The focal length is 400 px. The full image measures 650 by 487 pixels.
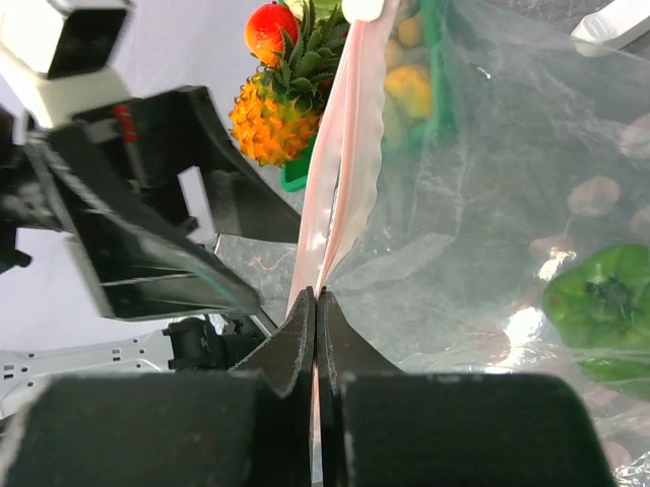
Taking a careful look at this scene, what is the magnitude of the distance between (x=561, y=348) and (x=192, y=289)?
295mm

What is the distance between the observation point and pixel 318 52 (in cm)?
39.7

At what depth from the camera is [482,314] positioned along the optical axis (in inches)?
14.78

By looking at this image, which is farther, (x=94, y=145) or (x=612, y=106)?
(x=612, y=106)

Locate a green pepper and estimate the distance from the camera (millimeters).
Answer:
(599,304), 309 millimeters

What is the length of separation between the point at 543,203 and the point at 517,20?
181 millimetres

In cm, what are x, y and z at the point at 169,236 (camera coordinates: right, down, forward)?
(-7.4, -0.4, 18.9)

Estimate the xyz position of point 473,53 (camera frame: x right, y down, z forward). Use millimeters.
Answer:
(153, -195, 402)

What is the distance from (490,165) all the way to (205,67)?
54.7 centimetres

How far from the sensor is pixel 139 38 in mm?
630

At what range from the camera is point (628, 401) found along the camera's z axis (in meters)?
0.289

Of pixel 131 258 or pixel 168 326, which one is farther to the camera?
pixel 168 326

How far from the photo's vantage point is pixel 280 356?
8.6 centimetres

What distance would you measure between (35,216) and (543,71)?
0.427 meters

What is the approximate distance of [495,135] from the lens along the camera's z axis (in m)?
0.385

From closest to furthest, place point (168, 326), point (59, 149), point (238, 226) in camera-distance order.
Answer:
point (59, 149) < point (238, 226) < point (168, 326)

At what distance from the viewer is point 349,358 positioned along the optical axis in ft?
0.276

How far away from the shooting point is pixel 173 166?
0.245m
